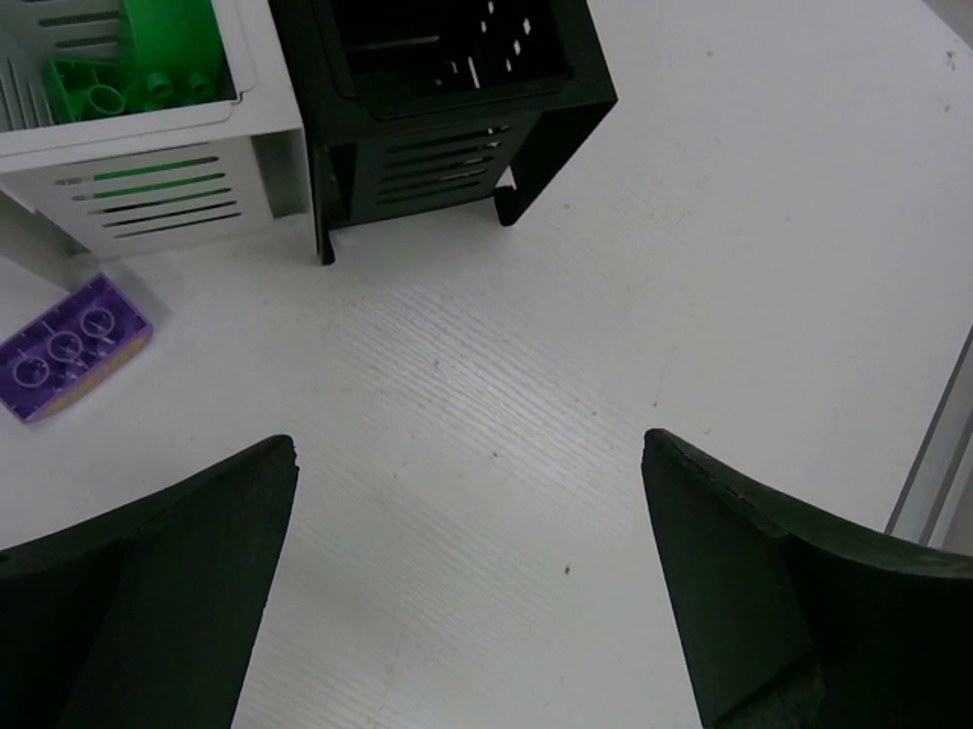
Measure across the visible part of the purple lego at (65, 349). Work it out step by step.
Physical size ≈ 3.6 cm
Endpoints: (41, 316), (93, 387)
Size in the image = √((93 − 41)² + (387 − 316)²) = 88 px
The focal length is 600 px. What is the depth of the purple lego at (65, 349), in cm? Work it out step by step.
Distance from the camera = focal length × physical size ÷ size in the image = 600 × 3.6 ÷ 88 = 24.5 cm
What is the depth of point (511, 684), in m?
0.304
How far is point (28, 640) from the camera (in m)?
0.063
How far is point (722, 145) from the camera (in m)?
0.380
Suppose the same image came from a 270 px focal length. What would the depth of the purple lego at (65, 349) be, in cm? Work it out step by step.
Distance from the camera = focal length × physical size ÷ size in the image = 270 × 3.6 ÷ 88 = 11.0 cm
